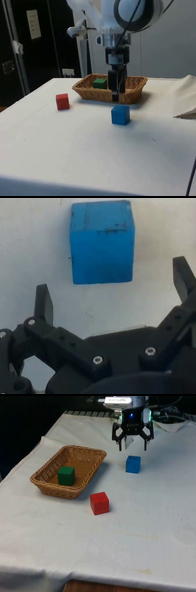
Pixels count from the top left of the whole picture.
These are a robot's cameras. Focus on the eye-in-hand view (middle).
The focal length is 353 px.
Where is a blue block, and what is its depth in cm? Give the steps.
Pixel: (102, 241)
Opposite edges: (100, 201), (104, 283)
Apparent size = sqrt((104 - 100)^2 + (283 - 201)^2) = 82 px
Actual size: about 6.8 cm
Depth = focal length * actual size / apparent size = 353 * 6.8 / 82 = 29.3 cm
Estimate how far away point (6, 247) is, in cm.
33.6
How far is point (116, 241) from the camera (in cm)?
26.9
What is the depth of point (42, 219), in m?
0.32
